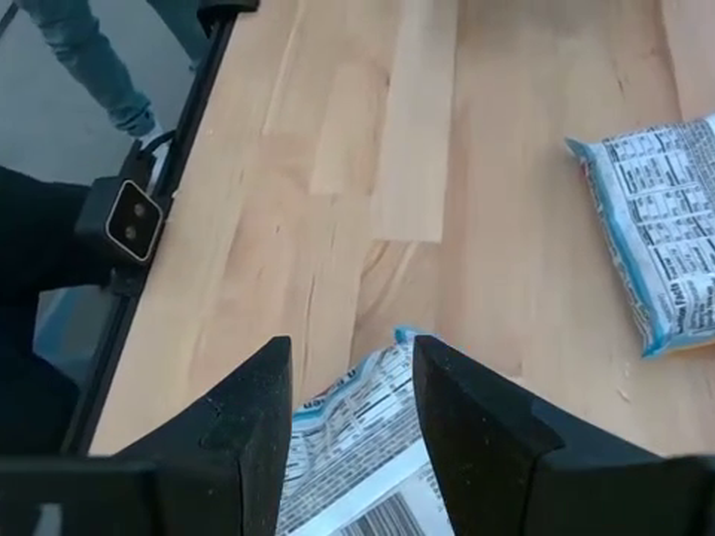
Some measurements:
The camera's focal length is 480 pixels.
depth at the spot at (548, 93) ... 13.5 in
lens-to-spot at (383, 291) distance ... 11.6 in
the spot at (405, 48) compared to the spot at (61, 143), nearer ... the spot at (405, 48)
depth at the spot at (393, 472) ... 8.0 in
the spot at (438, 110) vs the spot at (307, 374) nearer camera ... the spot at (307, 374)
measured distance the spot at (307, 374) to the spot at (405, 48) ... 10.5 in
